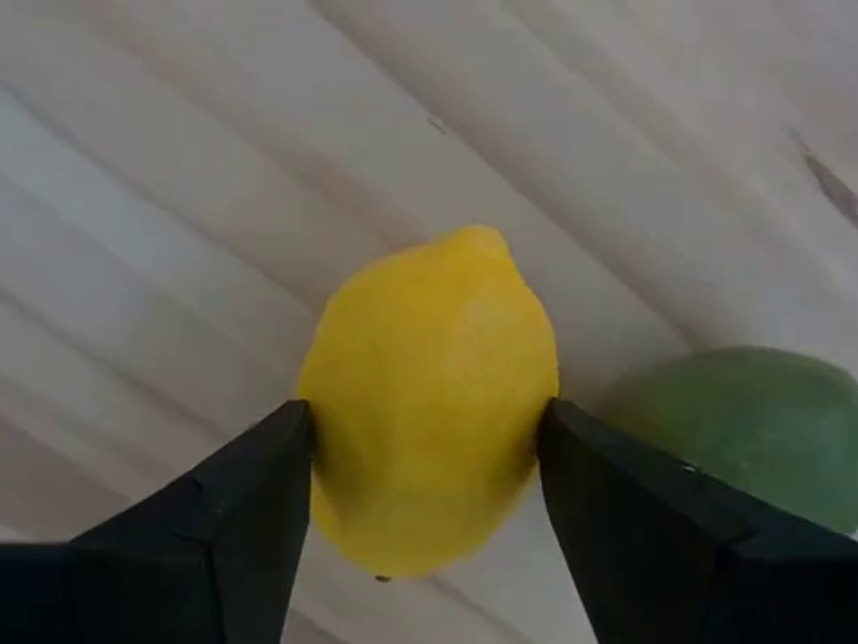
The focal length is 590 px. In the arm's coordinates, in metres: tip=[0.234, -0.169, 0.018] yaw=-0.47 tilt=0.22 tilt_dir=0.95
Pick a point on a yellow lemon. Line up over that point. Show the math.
Yellow lemon: pixel (426, 398)
Spot straight below the gripper: (434, 424)
Offset right in the image ≈ -0.004 m
Offset up in the image ≈ 0.009 m
Image right, in the arm's axes = (cos(yaw), sin(yaw)) = (cos(-0.47), sin(-0.47)) = (0.892, -0.453)
Image up, in the arm's axes = (-sin(yaw), cos(yaw)) = (0.453, 0.892)
Move = offset right * image right + offset up * image up = -0.004 * (0.892, -0.453) + 0.009 * (0.453, 0.892) = (0.001, 0.010) m
Target = tip + move = (0.234, -0.169) + (0.001, 0.010) = (0.235, -0.159) m
Length of the move = sqrt(0.001^2 + 0.010^2) = 0.010 m
Already lined up (within 0.02 m)? 0.010 < 0.02, so yes
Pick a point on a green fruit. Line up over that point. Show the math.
Green fruit: pixel (762, 432)
Spot straight below the gripper: (434, 424)
Offset right in the image ≈ 0.057 m
Offset up in the image ≈ 0.001 m
Image right, in the arm's axes = (cos(yaw), sin(yaw)) = (cos(-0.47), sin(-0.47)) = (0.892, -0.453)
Image up, in the arm's axes = (-sin(yaw), cos(yaw)) = (0.453, 0.892)
Move = offset right * image right + offset up * image up = 0.057 * (0.892, -0.453) + 0.001 * (0.453, 0.892) = (0.051, -0.025) m
Target = tip + move = (0.234, -0.169) + (0.051, -0.025) = (0.285, -0.194) m
Length of the move = sqrt(0.051^2 + (-0.025)^2) = 0.057 m
Already lined up (within 0.02 m)? 0.057 >= 0.02, so no
